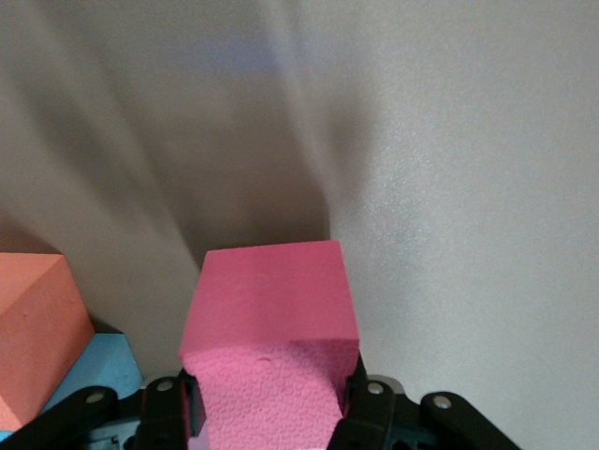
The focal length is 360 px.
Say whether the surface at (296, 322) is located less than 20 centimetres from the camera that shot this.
yes

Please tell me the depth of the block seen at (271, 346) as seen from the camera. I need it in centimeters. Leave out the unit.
12

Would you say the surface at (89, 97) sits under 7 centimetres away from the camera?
no

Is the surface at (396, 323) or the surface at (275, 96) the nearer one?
surface at (275, 96)

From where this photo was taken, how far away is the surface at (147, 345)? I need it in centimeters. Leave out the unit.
23

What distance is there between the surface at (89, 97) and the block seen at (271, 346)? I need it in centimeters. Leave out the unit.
12

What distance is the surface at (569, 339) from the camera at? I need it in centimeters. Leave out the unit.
21

